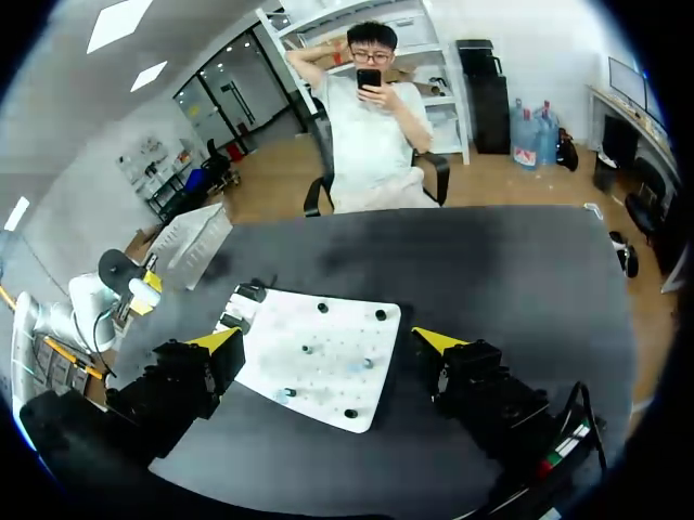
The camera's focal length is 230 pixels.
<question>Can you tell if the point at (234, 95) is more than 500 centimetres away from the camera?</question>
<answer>Nope</answer>
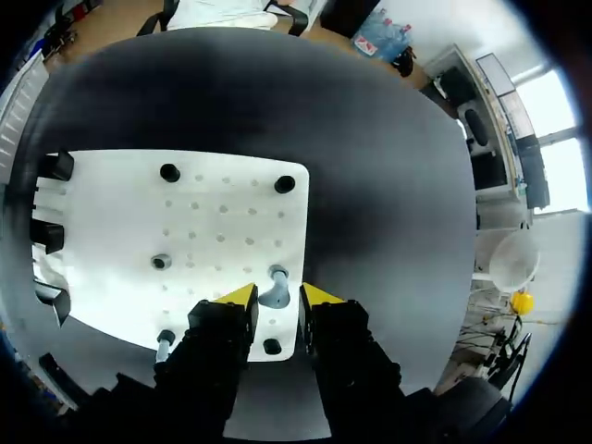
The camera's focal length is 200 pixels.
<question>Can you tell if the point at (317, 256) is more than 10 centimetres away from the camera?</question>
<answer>Yep</answer>
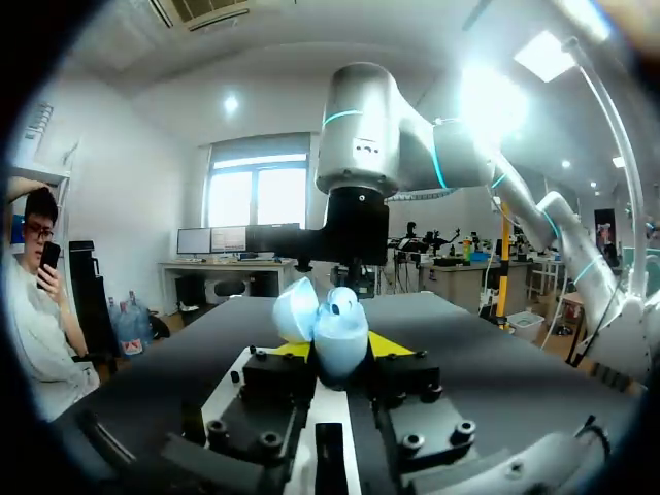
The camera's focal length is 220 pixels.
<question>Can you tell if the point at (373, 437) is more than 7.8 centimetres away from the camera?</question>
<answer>Yep</answer>
